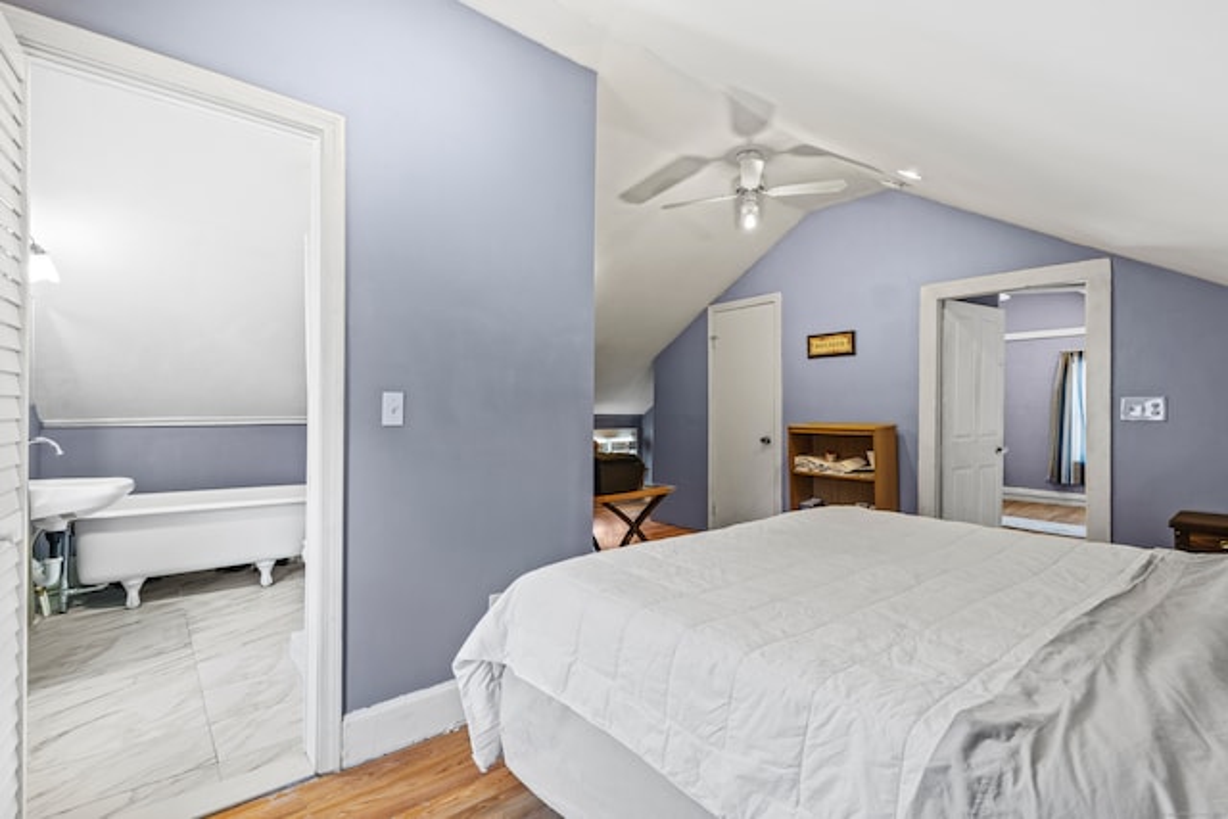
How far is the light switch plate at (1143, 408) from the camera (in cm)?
312.5
